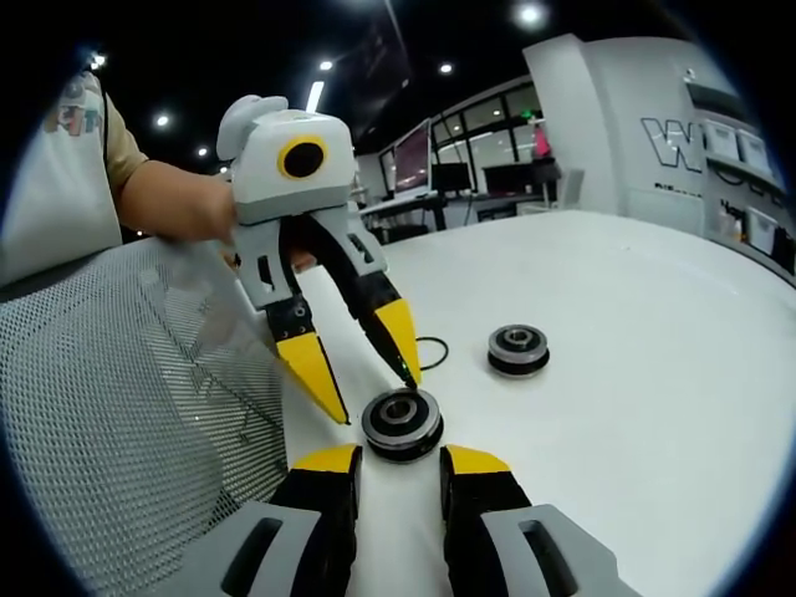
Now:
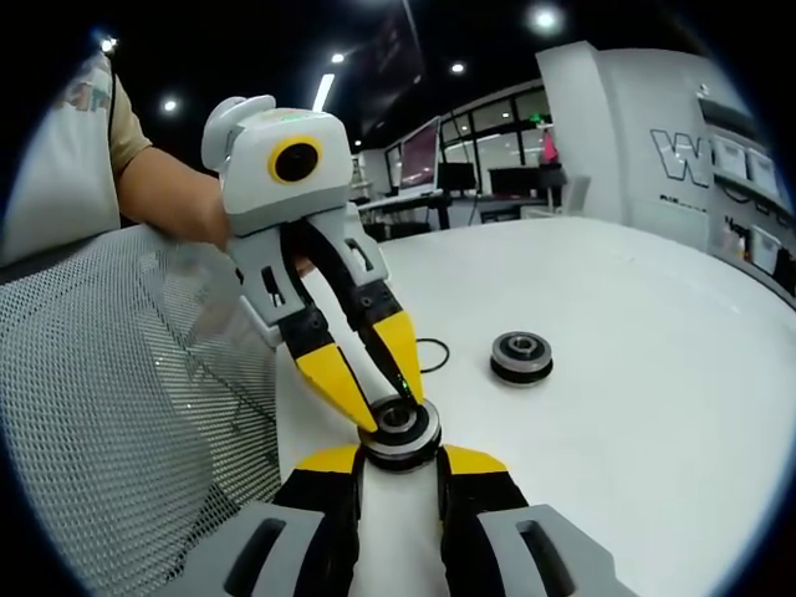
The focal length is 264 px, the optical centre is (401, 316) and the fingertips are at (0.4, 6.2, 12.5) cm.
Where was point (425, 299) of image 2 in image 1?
[425, 300]
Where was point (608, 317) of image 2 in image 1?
[605, 306]
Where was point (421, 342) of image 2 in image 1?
[420, 341]
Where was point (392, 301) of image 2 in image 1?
[392, 290]
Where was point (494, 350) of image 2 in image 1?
[490, 343]
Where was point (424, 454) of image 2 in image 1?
[425, 444]
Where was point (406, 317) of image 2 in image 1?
[405, 305]
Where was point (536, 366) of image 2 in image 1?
[533, 357]
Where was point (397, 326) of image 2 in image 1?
[397, 313]
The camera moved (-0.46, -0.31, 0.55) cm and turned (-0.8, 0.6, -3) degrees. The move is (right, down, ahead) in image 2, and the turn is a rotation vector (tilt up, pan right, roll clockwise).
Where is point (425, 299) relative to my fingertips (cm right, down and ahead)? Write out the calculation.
Match in image 1: (425, 300)
Lens distortion: small
With the camera's turn undone = (425, 300) rotated by (0.8, -0.6, 3) degrees = (423, 298)
Parallax in x = 423 − 425 = -2 px, too small to triangulate
Estimated depth ≈ 30.1 cm
Right of the camera ≈ 2.9 cm
Down from the camera ≈ -2.0 cm
Offset = (right, down, depth) − fingertips = (2.9, -2.0, 30.1) − (0.4, 6.2, 12.5) = (2.5, -8.2, 17.6) cm
Is that point where the fingertips would close? no
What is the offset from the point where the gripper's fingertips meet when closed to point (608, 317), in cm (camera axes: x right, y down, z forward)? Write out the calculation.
Match in image 1: (605, 306)
Lens distortion: too large to triangulate
Estimated depth ≈ 20.6 cm
Right of the camera ≈ 21.0 cm
Down from the camera ≈ 0.1 cm
Offset = (right, down, depth) − fingertips = (21.0, 0.1, 20.6) − (0.4, 6.2, 12.5) = (20.6, -6.1, 8.1) cm
Is that point where the fingertips would close? no
